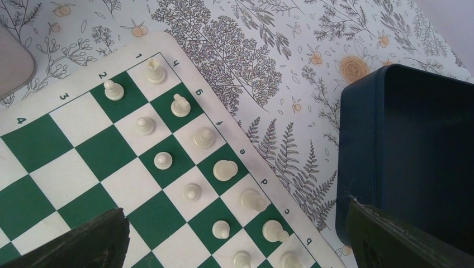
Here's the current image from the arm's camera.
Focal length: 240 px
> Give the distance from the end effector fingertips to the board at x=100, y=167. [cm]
16.4 cm.
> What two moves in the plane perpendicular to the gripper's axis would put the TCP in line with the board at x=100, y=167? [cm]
Left by 12.4 cm, down by 4.2 cm.
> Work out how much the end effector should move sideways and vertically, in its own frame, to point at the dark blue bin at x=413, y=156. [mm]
Right by 207 mm, down by 75 mm.
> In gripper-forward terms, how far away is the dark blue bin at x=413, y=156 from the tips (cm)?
18.5 cm.
